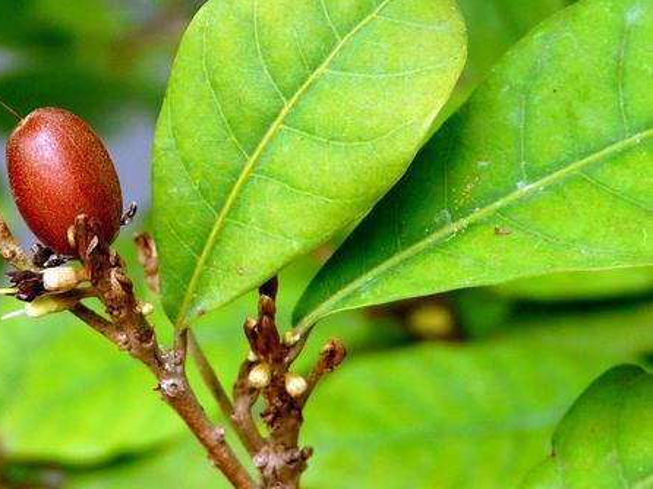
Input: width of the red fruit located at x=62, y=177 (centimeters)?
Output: Something like 1.5 cm.
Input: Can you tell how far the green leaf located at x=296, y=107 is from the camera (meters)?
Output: It's about 0.252 m away.
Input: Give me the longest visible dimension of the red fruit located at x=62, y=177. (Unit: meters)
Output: My estimate is 0.022 m.
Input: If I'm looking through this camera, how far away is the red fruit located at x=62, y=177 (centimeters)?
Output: It's roughly 24.4 cm from the lens.
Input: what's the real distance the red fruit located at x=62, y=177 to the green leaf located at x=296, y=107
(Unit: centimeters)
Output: They're about 3.7 cm apart.
